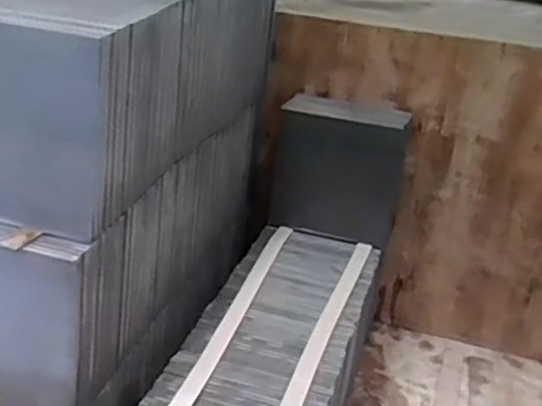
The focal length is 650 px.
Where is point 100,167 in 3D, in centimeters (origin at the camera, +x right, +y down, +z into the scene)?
(-27.7, -5.7, 106.5)

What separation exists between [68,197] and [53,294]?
0.161 meters

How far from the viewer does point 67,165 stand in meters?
1.059

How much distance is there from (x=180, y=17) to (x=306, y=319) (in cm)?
78.8

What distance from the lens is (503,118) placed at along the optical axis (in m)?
2.263

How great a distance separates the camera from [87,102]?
3.330ft

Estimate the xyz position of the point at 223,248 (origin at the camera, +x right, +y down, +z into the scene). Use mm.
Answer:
(-146, 139, 1991)

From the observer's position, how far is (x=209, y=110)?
1.623 metres

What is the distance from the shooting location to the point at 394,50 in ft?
6.595

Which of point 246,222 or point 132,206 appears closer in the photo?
point 132,206

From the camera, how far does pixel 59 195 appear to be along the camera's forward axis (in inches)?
42.45

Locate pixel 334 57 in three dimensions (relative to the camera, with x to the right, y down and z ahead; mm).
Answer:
(199, -451, 2033)

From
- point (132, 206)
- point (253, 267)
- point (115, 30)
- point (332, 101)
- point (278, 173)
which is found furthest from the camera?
point (278, 173)

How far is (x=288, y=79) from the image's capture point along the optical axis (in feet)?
6.824

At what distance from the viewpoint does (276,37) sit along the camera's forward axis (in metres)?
1.954

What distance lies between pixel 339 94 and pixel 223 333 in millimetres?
981

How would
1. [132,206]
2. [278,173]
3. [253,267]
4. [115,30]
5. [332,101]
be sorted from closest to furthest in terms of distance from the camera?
[115,30] → [132,206] → [253,267] → [332,101] → [278,173]

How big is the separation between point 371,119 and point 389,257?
1.928ft

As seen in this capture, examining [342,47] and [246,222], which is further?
[246,222]

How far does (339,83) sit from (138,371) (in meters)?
1.139

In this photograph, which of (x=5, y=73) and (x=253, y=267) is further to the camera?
(x=253, y=267)

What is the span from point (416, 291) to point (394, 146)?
0.614 meters

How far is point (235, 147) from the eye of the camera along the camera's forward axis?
197.3cm
